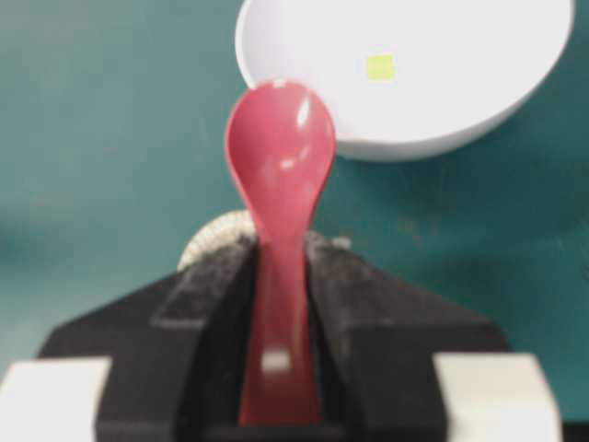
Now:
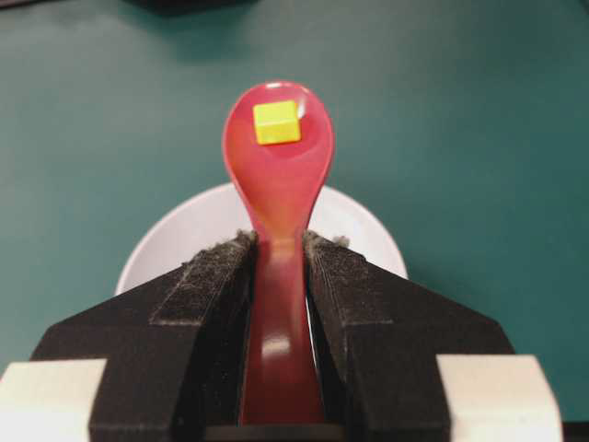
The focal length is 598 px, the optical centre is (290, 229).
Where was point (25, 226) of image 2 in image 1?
[133, 14]
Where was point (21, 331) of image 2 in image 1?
[137, 107]
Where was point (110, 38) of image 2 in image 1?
out of view
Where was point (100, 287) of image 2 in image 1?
[213, 65]
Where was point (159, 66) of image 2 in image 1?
out of view
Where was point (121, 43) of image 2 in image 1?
out of view
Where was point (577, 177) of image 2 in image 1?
out of view
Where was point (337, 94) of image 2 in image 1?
out of view
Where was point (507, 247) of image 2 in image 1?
out of view
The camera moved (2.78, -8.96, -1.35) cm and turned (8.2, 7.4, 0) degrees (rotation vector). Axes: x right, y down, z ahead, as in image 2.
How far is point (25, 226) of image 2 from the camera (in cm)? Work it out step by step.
Match in image 1: (133, 14)
Lens distortion: small
Without the rotation = (133, 14) rotated by (-8.2, -7.4, 0) degrees = (55, 100)
Disparity in y = 100 − 226 = -126 px
Pixels from centre = 100 − 229 = -129 px
Depth = (focal length × move down − pixels from centre × move ahead) / disparity = (598 × (-8.96) − (-129) × (-1.35)) / (-126) = (-5358.08 − 174.15) / (-126) = -5532.23 / (-126) = 43.9 cm
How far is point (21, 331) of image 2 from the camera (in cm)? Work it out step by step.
Match in image 1: (137, 107)
Lens distortion: small
Without the rotation = (137, 107) rotated by (-8.2, -7.4, 0) degrees = (55, 191)
Disparity in y = 191 − 331 = -140 px
Pixels from centre = 191 − 229 = -38 px
Depth = (focal length × move down − pixels from centre × move ahead) / disparity = (598 × (-8.96) − (-38) × (-1.35)) / (-140) = (-5358.08 − 51.3) / (-140) = -5409.38 / (-140) = 38.6 cm
